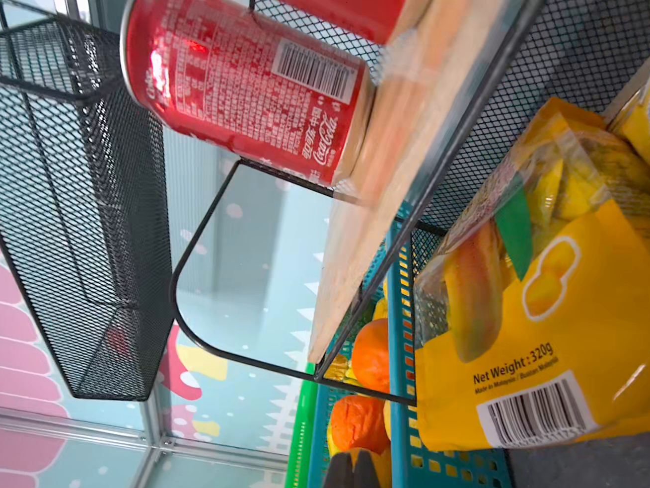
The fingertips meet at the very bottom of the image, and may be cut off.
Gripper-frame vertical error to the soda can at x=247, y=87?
0.095 metres up
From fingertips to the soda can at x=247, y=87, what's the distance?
approximately 0.157 metres
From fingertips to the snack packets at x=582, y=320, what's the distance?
approximately 0.097 metres
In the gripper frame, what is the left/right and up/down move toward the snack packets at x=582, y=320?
0.085 metres to the right; 0.022 metres up
